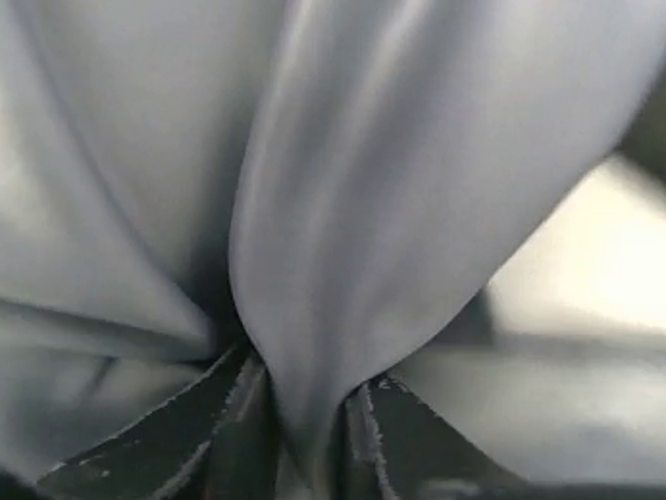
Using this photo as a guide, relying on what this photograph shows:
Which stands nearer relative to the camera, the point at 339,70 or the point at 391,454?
the point at 391,454

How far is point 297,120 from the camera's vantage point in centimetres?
14.6

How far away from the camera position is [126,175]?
15.1 cm

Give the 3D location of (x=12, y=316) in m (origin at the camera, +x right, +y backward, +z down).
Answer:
(-0.061, -0.143, 0.013)

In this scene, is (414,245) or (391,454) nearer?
(391,454)

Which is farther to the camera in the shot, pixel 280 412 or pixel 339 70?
pixel 339 70

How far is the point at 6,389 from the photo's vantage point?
0.463ft

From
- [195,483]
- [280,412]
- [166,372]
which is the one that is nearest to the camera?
[195,483]

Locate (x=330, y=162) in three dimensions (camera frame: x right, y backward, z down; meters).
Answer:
(0.000, -0.145, -0.017)

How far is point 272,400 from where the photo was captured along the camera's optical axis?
118 mm

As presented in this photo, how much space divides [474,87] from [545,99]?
17 mm

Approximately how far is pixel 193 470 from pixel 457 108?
0.102 meters

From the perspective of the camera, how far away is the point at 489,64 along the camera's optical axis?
0.516 feet

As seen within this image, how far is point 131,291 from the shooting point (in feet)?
0.465

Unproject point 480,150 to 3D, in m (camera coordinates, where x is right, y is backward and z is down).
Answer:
(0.030, -0.155, -0.020)

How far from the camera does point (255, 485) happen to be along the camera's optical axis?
10.2 centimetres

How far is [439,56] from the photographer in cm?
15.4

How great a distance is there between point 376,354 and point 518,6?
8.1 centimetres

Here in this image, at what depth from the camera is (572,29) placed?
0.162 meters

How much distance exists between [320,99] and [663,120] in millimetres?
74

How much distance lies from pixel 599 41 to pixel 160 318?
0.110 metres

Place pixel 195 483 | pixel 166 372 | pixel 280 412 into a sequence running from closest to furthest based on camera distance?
pixel 195 483, pixel 280 412, pixel 166 372
